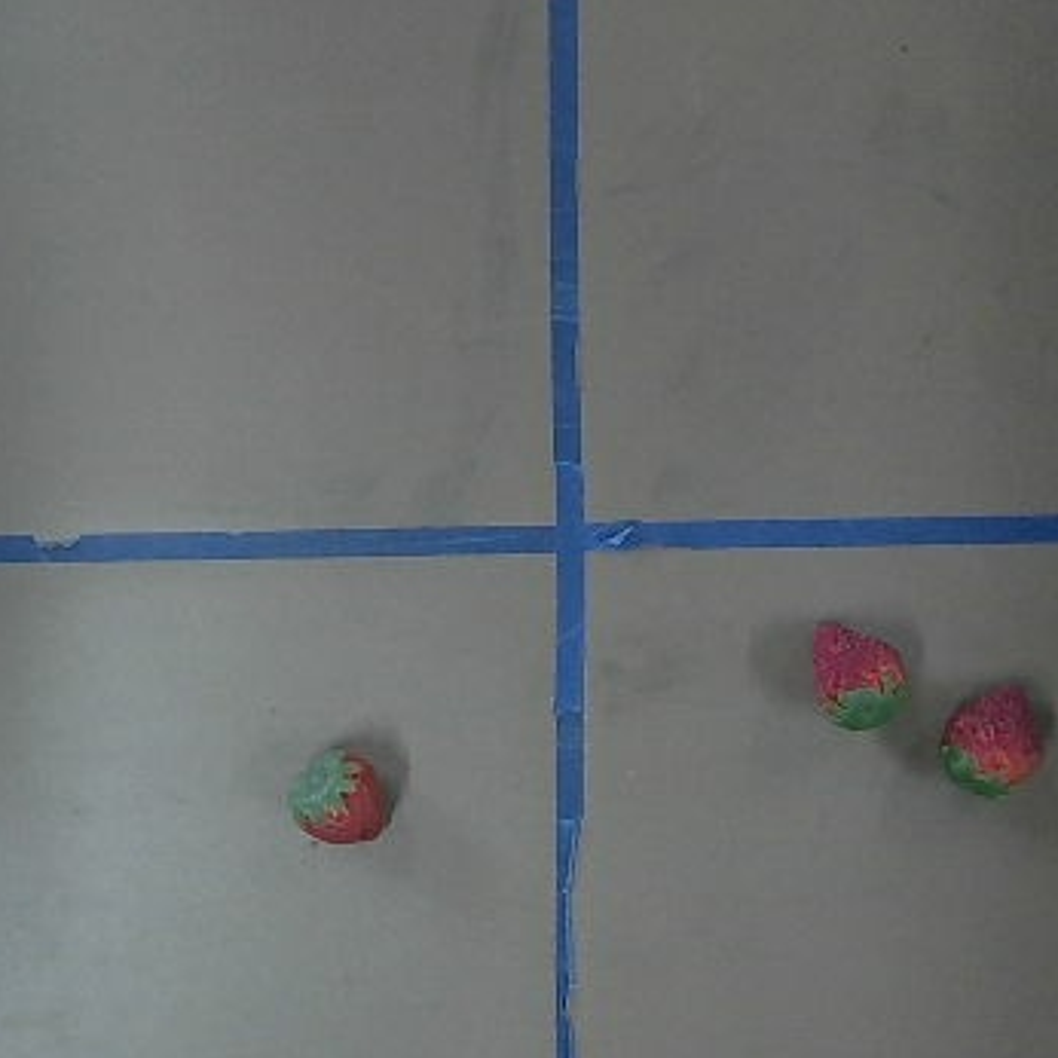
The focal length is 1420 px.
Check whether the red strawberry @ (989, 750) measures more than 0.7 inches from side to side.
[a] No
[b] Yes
b
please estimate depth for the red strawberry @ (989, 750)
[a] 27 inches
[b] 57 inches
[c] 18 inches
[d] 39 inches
c
